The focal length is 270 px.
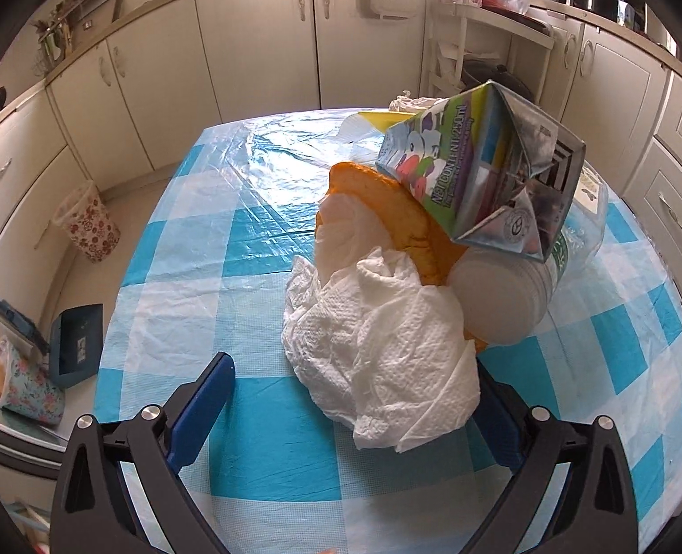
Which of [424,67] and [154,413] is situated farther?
[424,67]

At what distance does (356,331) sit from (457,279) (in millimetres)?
39

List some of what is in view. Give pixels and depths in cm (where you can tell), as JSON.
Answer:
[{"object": "blue-checked table", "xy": [239, 239], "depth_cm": 15.9}, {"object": "plastic bottle", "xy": [513, 296], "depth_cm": 7.6}, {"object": "drink carton", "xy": [482, 168], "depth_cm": 5.8}, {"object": "floral waste bin", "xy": [86, 225]}, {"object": "blue dustpan", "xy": [76, 346]}, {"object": "crumpled white paper towel", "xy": [386, 359], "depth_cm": 7.6}]

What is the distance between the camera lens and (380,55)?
0.690 meters

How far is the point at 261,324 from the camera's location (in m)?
0.127

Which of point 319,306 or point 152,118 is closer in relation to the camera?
point 319,306

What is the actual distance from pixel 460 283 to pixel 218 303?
116 mm

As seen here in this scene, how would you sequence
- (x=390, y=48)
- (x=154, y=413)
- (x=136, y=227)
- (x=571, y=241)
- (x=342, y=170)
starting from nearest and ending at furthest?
(x=154, y=413) < (x=342, y=170) < (x=571, y=241) < (x=390, y=48) < (x=136, y=227)

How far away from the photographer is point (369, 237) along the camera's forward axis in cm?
10.6

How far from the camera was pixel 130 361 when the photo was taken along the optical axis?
0.111m

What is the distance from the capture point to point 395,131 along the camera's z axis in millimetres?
109

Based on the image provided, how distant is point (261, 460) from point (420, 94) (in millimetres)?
1103

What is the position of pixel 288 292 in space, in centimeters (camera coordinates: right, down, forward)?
(-2.6, 0.8, 13.2)

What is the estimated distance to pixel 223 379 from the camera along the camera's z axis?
9.8 centimetres

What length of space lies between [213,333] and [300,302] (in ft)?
0.158

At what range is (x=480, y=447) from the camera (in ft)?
0.292

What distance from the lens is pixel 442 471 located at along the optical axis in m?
0.085

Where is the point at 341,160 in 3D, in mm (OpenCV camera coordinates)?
(1, -93, 204)
